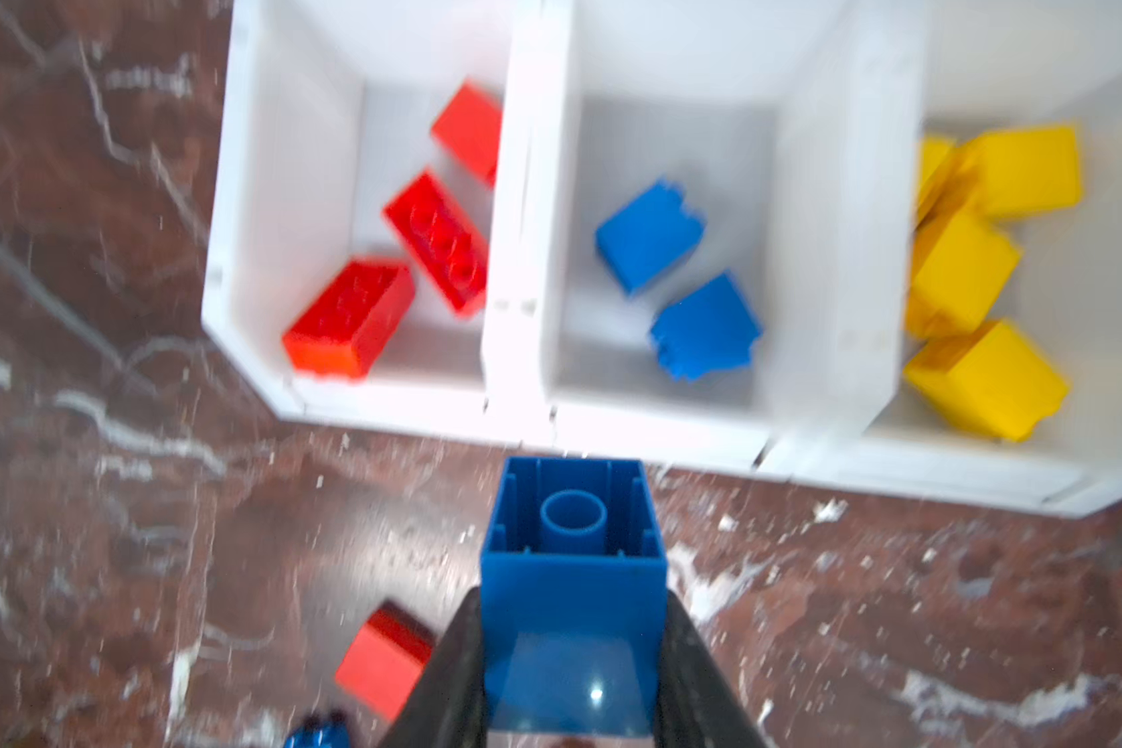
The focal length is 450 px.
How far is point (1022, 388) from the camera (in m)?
0.190
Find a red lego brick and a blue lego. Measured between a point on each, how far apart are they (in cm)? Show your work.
Red lego brick: pixel (337, 339), depth ~ 19.2 cm
Blue lego: pixel (583, 623), depth ~ 7.8 cm
Gap across the image ~ 11.1 cm
Depth gap = 19.2 - 7.8 = 11.4 cm
Straight-line distance = sqrt(gap across the image**2 + depth gap**2) = sqrt(11.1**2 + 11.4**2) = 15.9 cm
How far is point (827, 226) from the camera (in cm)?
16.5
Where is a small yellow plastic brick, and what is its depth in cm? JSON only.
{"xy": [980, 375], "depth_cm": 19.2}
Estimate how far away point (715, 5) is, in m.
0.170
